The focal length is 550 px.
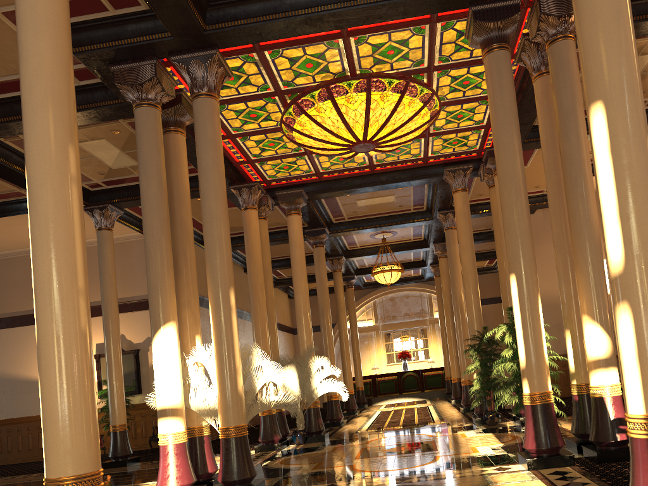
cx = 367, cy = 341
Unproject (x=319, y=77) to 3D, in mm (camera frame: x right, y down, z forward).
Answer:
(-816, -4207, 8783)

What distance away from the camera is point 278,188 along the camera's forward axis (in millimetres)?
13357

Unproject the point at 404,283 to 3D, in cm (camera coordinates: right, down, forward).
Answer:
(188, -298, 2836)

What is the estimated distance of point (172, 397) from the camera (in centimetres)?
721

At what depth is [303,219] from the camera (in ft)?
53.7

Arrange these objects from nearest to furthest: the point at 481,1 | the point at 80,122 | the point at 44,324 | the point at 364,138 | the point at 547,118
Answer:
the point at 44,324, the point at 481,1, the point at 547,118, the point at 80,122, the point at 364,138

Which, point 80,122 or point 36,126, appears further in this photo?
point 80,122

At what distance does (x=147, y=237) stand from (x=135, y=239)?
981cm

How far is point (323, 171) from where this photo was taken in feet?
41.7

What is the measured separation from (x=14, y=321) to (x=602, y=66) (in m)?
17.6

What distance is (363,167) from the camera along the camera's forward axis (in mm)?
12702

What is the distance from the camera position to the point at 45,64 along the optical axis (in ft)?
12.8

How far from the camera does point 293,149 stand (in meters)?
11.3

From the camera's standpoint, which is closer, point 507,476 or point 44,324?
point 44,324

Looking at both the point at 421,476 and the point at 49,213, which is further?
the point at 421,476

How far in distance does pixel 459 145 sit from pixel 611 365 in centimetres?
718

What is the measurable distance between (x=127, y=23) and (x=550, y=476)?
7614mm

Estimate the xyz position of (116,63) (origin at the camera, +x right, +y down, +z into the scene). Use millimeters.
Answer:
(-3391, -3697, 7331)

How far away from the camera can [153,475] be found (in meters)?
10.1

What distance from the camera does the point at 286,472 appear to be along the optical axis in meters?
8.68

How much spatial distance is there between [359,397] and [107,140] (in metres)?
16.0

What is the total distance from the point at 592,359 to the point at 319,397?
2308cm

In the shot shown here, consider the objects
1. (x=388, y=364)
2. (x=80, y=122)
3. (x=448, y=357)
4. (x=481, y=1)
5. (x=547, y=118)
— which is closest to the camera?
(x=481, y=1)
